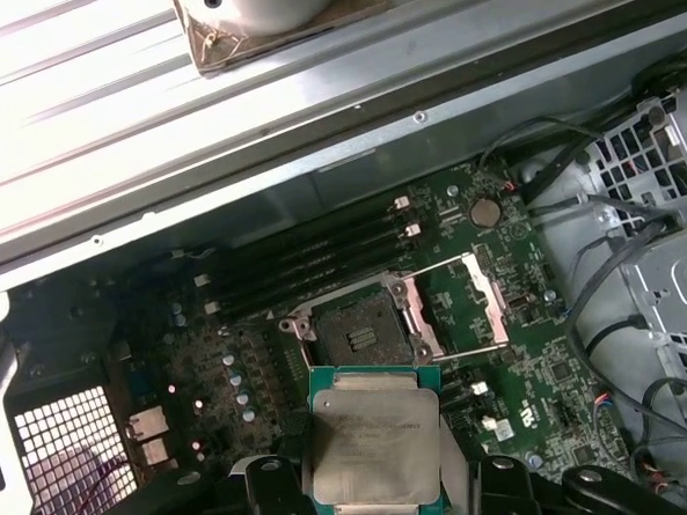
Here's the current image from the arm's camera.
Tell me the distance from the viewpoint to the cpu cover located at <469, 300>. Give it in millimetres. 324 millimetres
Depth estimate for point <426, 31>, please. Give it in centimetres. 35.8 centimetres
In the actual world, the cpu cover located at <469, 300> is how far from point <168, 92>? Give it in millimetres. 283 millimetres
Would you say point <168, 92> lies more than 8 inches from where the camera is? Yes
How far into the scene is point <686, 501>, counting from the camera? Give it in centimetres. 30.3 centimetres
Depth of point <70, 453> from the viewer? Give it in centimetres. 24.3 centimetres
